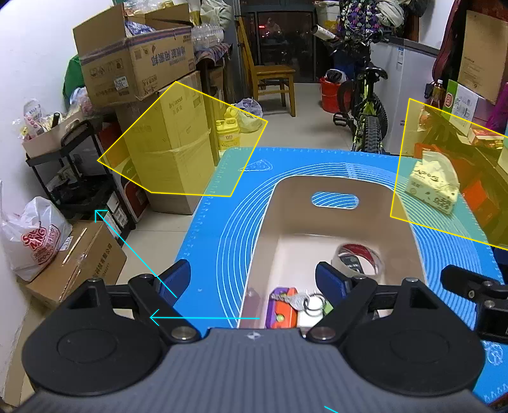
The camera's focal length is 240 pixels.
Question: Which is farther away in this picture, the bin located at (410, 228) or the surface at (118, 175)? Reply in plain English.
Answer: When the bin located at (410, 228) and the surface at (118, 175) are compared by camera distance, the farther is the surface at (118, 175).

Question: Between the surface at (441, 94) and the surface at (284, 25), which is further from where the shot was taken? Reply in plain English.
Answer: Of the surface at (284, 25) and the surface at (441, 94), the more distant from the viewpoint is the surface at (284, 25).

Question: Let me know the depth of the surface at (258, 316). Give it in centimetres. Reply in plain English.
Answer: The camera is separated from the surface at (258, 316) by 29.6 cm.

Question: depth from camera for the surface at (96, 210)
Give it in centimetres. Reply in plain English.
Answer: The estimated depth of the surface at (96, 210) from the camera is 84.8 cm.

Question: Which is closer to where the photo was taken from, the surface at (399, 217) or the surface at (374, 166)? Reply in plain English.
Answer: Looking at the surface at (399, 217) and the surface at (374, 166), the camera sits closer to the surface at (399, 217).

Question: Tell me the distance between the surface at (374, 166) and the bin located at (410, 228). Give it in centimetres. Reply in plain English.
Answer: From the surface at (374, 166) to the bin located at (410, 228) it is 36.0 cm.

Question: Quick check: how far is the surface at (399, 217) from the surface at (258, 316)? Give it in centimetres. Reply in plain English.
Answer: A straight line from the surface at (399, 217) to the surface at (258, 316) would be 24.9 cm long.

